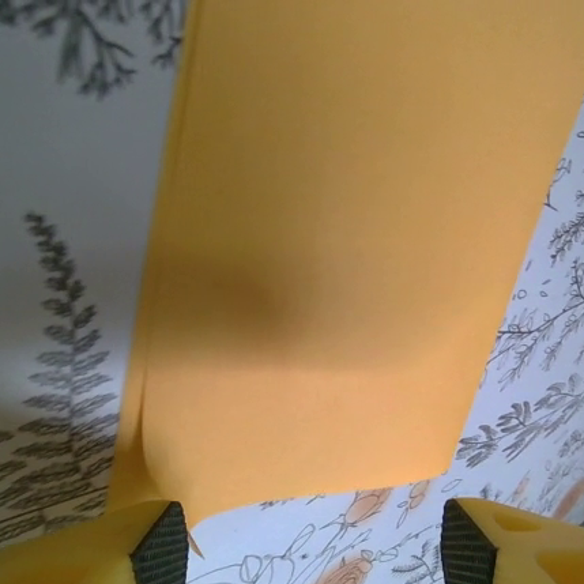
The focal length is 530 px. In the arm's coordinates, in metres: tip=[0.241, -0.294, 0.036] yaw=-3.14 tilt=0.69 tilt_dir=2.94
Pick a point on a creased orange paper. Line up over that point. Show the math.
Creased orange paper: pixel (364, 149)
Going straight down, the gripper lands at: (246, 451)
Error right in the picture ≈ 0.028 m
Error up in the picture ≈ 0.056 m
Picture right, in the arm's axes = (cos(yaw), sin(yaw)) = (cos(-3.14), sin(-3.14)) = (-1.000, -0.002)
Picture up, in the arm's axes = (-sin(yaw), cos(yaw)) = (0.002, -1.000)
Move = error right * picture right + error up * picture up = 0.028 * (-1.000, -0.002) + 0.056 * (0.002, -1.000) = (-0.028, -0.056) m
Goal = tip + move = (0.241, -0.294) + (-0.028, -0.056) = (0.213, -0.350) m
Length of the move = sqrt((-0.028)^2 + (-0.056)^2) = 0.063 m
Lined up before moving (within 0.02 m)? 0.063 >= 0.02, so no
